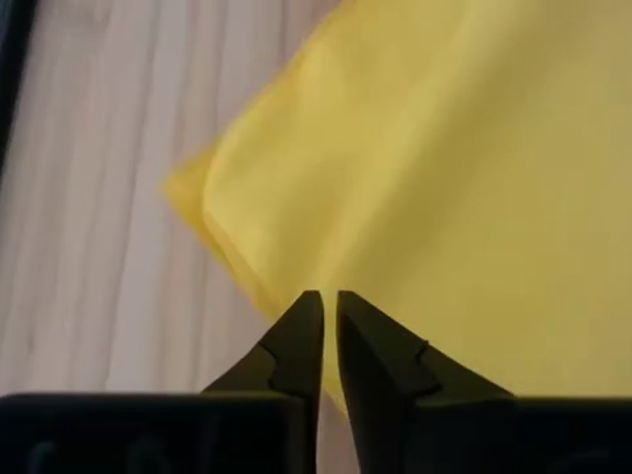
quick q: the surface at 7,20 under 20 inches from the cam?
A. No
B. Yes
B. Yes
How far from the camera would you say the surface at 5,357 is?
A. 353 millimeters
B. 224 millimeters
B. 224 millimeters
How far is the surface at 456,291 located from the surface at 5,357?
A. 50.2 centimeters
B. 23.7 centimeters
B. 23.7 centimeters
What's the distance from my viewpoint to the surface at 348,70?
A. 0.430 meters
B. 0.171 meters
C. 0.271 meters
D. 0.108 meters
B. 0.171 meters
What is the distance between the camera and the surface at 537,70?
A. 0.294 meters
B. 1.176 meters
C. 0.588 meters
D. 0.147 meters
D. 0.147 meters
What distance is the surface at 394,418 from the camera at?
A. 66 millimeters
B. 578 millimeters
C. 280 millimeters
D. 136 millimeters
A. 66 millimeters
